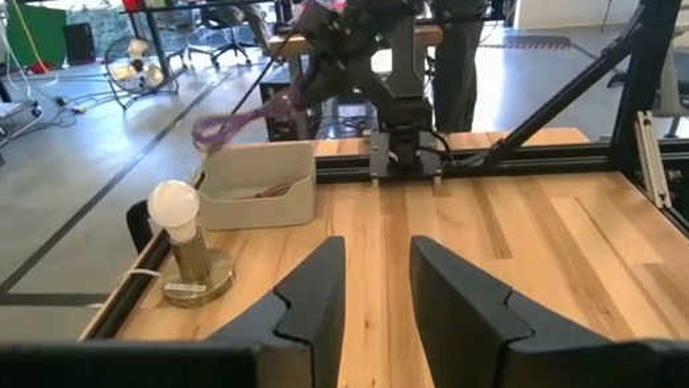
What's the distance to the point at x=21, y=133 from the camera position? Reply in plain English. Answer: I'd say 3629 mm.
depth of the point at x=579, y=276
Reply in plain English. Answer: Around 522 mm.
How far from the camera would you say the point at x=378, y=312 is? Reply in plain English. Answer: It's 504 mm away.
